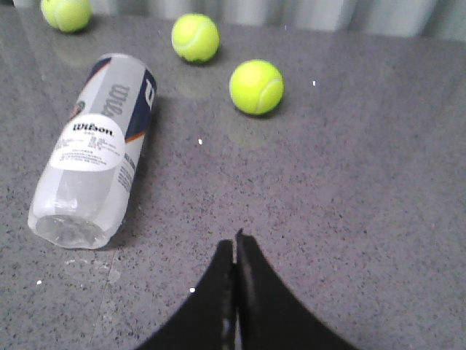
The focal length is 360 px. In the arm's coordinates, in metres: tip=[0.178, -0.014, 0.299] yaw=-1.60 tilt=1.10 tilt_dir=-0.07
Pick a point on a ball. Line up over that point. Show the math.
Ball: at (256, 80)
Going straight down, the gripper lands: below the image
Error right in the image ≈ 0.034 m
Error up in the image ≈ 0.302 m
Image right, in the arm's axes = (cos(yaw), sin(yaw)) = (cos(-1.60), sin(-1.60)) = (-0.029, -1.000)
Image up, in the arm's axes = (-sin(yaw), cos(yaw)) = (1.000, -0.029)
Move = error right * image right + error up * image up = 0.034 * (-0.029, -1.000) + 0.302 * (1.000, -0.029) = (0.301, -0.043) m
Target = tip + move = (0.178, -0.014) + (0.301, -0.043) = (0.479, -0.057) m
Length of the move = sqrt(0.301^2 + (-0.043)^2) = 0.304 m
Lined up already (within 0.02 m)? 0.304 >= 0.02, so no
